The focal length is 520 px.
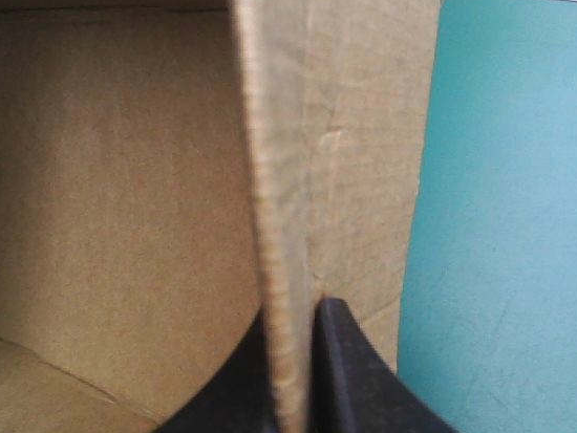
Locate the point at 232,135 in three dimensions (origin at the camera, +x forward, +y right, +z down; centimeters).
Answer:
(18.4, -2.0, -2.9)

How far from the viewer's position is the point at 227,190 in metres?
0.19

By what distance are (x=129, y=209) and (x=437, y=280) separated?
0.822ft

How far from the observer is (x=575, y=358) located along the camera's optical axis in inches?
13.33

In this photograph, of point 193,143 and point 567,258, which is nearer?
point 193,143

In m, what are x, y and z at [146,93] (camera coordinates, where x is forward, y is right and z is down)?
(0.200, -0.055, -0.047)

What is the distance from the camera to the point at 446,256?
1.286 ft

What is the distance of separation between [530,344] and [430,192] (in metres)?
0.13

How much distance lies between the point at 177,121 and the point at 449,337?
0.26 metres

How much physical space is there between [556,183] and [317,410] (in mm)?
359

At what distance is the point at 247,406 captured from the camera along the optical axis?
0.251 feet

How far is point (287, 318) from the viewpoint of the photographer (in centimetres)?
8.3

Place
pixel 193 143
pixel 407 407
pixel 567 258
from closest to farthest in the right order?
pixel 407 407
pixel 193 143
pixel 567 258

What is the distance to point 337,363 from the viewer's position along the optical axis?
3.54 inches

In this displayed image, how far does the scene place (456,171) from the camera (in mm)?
421

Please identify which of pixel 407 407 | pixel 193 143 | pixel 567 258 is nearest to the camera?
pixel 407 407

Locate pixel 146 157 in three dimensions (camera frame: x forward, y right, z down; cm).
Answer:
(20.5, -5.6, -2.3)

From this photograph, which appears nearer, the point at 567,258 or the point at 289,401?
the point at 289,401

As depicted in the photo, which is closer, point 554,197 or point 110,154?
point 110,154

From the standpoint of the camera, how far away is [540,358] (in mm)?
343

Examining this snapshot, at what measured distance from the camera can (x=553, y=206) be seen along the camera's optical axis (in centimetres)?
38.8

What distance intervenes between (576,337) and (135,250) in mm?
290

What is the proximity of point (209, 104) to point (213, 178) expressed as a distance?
1.06 inches
